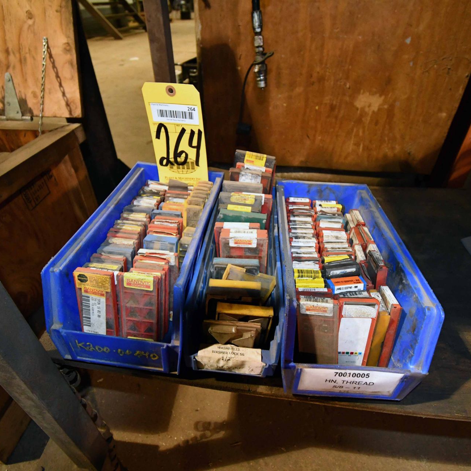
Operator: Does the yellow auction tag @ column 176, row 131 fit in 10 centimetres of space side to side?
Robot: Yep.
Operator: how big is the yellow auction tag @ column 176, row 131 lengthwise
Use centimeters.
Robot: Somewhere around 16.7 centimetres.
